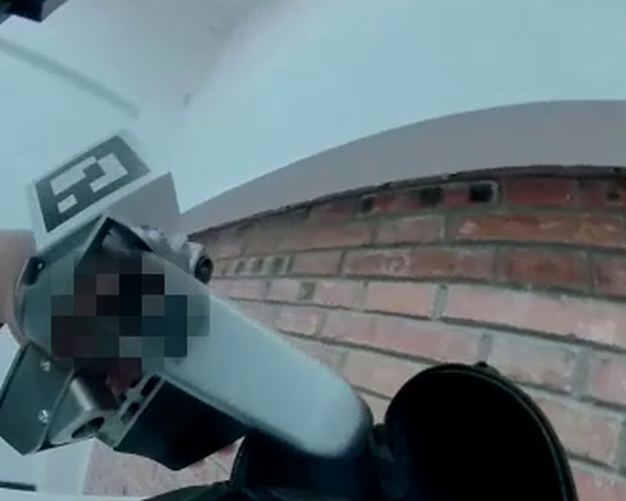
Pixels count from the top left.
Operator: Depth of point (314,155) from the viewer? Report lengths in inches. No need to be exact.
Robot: 18 inches
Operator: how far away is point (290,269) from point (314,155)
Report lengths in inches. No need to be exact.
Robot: 9 inches
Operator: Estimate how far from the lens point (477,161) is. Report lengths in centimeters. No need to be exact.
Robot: 39 centimeters
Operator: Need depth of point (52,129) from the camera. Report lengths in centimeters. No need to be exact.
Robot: 102 centimeters
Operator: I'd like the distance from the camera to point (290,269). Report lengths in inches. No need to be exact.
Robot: 23 inches
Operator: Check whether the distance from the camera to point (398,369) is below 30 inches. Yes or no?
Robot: yes
